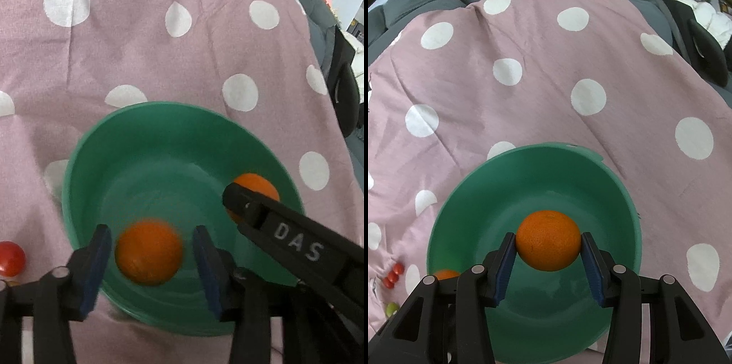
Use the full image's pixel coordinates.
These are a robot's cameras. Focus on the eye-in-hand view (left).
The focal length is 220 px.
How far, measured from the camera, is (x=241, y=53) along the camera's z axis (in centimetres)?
33.6

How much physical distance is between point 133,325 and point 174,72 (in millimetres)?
352

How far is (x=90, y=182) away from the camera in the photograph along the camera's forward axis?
0.17 meters

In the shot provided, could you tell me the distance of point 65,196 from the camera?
0.12 m

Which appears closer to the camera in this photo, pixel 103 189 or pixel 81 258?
pixel 81 258

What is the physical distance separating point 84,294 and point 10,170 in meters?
0.19

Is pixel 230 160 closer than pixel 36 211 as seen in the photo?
No

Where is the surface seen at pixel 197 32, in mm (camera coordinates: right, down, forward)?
(36, -264, 326)

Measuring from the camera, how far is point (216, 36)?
326mm

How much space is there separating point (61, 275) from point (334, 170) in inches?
16.99

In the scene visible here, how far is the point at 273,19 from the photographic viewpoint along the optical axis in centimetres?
32.0

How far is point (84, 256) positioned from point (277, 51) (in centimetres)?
44.0

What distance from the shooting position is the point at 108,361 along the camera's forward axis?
10.9cm

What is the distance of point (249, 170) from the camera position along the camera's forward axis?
24.1 cm

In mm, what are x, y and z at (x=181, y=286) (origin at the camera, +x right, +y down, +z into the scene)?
(2, 95, 186)

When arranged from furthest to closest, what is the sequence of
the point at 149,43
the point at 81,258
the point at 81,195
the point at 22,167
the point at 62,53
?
the point at 149,43
the point at 62,53
the point at 22,167
the point at 81,195
the point at 81,258

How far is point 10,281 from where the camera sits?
0.409 feet

